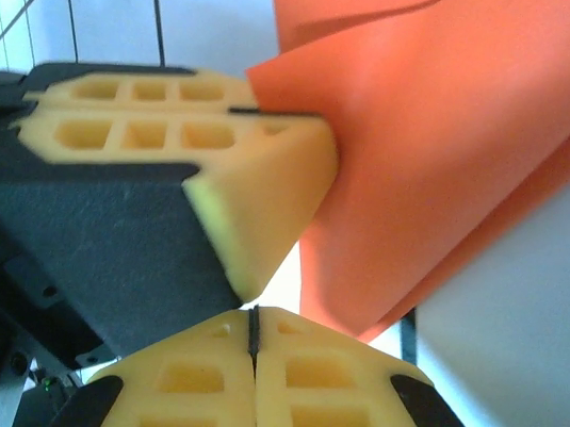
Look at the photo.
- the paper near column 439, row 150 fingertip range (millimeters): 54
